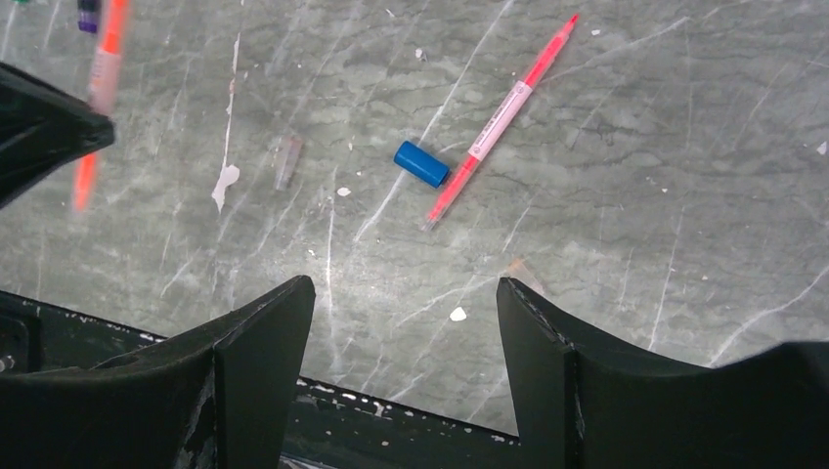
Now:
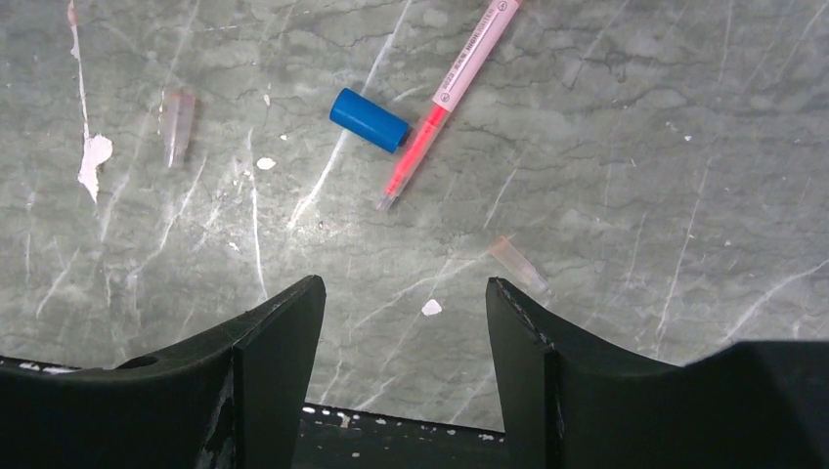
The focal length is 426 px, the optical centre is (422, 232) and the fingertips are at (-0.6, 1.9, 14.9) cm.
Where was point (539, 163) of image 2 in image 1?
[547, 203]
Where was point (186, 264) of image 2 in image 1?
[274, 264]
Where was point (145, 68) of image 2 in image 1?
[271, 122]
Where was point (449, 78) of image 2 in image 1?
[480, 137]
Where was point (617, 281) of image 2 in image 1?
[611, 304]
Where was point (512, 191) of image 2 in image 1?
[526, 223]
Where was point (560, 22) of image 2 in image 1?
[563, 102]
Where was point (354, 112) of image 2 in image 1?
[411, 158]
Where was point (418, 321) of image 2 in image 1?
[447, 325]
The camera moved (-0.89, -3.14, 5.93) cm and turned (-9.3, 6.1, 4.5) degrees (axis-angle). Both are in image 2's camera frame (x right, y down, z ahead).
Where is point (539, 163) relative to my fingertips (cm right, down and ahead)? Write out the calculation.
In image 1: (547, 203)
Lens distortion: small
Corrected for the turn = (547, 203) rotated by (9.3, -6.1, -4.5) degrees = (496, 126)
Disparity in x = 496 - 539 = -43 px
Pixels from centre = 496 - 422 = 74 px
Depth = (focal length * move right - pixels from centre * move ahead) / disparity = (426 * (-0.89) - 74 * 5.93) / (-43) = (-379.14 - 438.82) / (-43) = -817.96 / (-43) = 19.0 cm
Right of the camera = (x - centre x) * depth / focal length = (539 - 422) * 19.0 / 426 = 5.2 cm
Down from the camera = (y - centre y) * depth / focal length = (163 - 232) * 19.0 / 426 = -3.1 cm
Offset = (right, down, depth) - fingertips = (5.2, -3.1, 19.0) - (-0.6, 1.9, 14.9) = (5.8, -5.0, 4.1) cm
Between the fingers? no
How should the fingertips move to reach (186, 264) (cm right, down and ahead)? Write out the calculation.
In image 1: (274, 264)
Lens distortion: small
Corrected for the turn = (274, 264) rotated by (9.3, -6.1, -4.5) degrees = (222, 208)
Disparity in y = 208 - 264 = -56 px
Pixels from centre = 208 - 232 = -24 px
Depth = (focal length * move down - pixels from centre * move ahead) / disparity = (426 * (-3.14) - (-24) * 5.93) / (-56) = (-1337.64 - (-142.32)) / (-56) = -1195.32 / (-56) = 21.3 cm
Right of the camera = (x - centre x) * depth / focal length = (186 - 422) * 21.3 / 426 = -11.8 cm
Down from the camera = (y - centre y) * depth / focal length = (264 - 232) * 21.3 / 426 = 1.6 cm
Offset = (right, down, depth) - fingertips = (-11.8, 1.6, 21.3) - (-0.6, 1.9, 14.9) = (-11.2, -0.3, 6.4) cm
Between the fingers? no
